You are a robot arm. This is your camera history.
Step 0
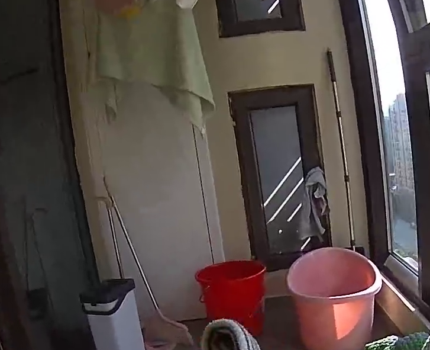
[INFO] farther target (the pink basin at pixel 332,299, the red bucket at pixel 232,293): the red bucket
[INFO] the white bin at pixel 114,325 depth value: 5.7 feet
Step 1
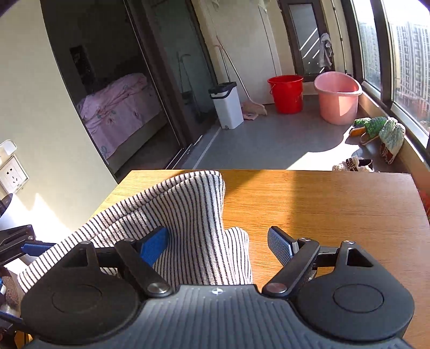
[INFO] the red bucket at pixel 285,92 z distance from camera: 5.1 feet
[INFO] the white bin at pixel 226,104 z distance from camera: 5.3 feet
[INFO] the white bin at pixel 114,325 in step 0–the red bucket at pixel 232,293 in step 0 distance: 1.8 feet
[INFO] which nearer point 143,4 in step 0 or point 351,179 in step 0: point 143,4 in step 0
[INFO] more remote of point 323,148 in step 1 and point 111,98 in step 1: point 111,98 in step 1
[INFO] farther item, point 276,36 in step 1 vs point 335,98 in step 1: point 276,36 in step 1
